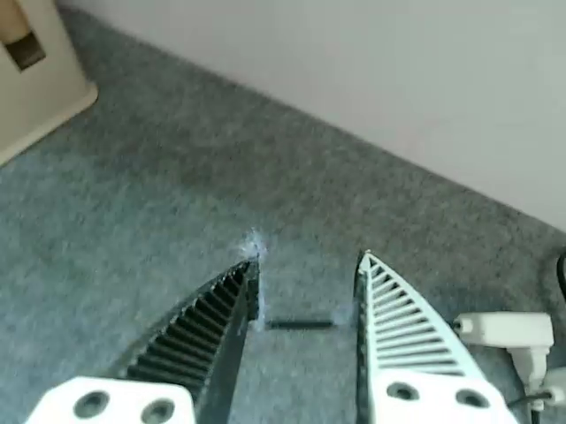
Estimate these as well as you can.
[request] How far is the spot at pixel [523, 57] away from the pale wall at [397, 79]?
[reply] It's about 81 mm.
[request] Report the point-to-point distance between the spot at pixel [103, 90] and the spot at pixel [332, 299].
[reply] approx 256 mm
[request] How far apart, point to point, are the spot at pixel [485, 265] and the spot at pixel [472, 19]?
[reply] About 166 mm apart.
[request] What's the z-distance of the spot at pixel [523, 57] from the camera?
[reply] Maybe 244 mm.
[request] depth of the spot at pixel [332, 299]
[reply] Around 266 mm.
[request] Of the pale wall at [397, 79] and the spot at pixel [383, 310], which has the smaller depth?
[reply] That's the spot at pixel [383, 310].
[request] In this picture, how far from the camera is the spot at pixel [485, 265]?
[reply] The depth is 292 mm.
